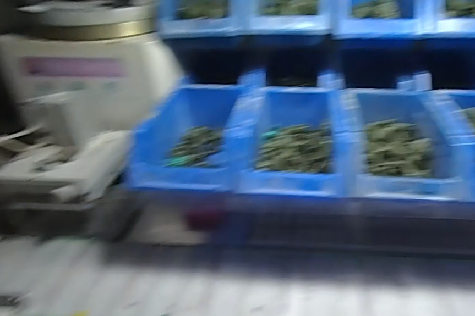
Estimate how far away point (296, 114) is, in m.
0.394
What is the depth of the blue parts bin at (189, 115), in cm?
44.3
